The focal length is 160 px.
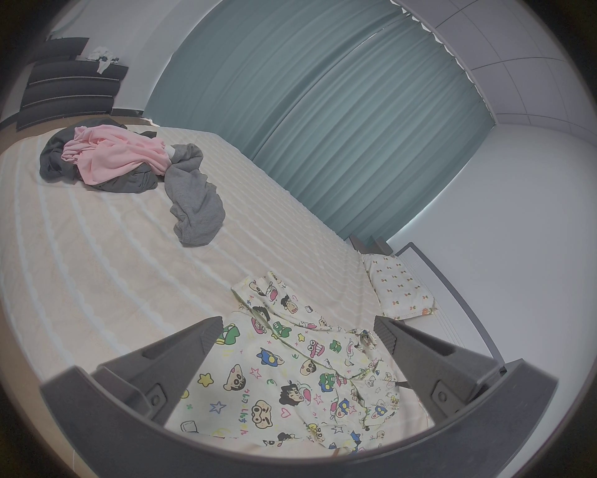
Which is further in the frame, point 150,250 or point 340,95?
point 340,95

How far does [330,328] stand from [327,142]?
1.45m

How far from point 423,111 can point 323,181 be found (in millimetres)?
1269

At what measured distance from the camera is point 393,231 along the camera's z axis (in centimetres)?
167.2

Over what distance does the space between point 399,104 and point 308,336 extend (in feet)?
6.21

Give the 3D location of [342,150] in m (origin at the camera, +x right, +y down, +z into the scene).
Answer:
(0.412, -0.809, 1.343)

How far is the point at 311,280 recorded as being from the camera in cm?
59.5

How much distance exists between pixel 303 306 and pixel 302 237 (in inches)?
16.52

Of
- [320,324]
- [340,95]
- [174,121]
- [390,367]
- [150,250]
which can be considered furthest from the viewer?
[174,121]

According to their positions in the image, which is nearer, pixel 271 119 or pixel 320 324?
pixel 320 324

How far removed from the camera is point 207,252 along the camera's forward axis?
36.5 centimetres

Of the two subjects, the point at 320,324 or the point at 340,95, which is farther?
the point at 340,95

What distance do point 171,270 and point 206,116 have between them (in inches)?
68.97

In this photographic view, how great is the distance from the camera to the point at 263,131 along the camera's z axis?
130.5cm

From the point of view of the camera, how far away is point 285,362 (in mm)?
284

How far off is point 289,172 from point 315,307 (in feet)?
4.27

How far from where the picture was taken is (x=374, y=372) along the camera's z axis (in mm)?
402

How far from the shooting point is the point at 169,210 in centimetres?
35.7

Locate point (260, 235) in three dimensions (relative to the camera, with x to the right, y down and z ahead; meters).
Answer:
(-0.135, -0.013, 0.584)

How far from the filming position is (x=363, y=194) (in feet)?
4.98

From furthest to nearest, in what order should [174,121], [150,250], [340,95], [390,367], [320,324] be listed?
[174,121], [340,95], [390,367], [320,324], [150,250]

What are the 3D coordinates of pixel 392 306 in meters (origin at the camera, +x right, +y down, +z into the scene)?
(0.583, 0.420, 0.859)

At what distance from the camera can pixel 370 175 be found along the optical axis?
55.94 inches
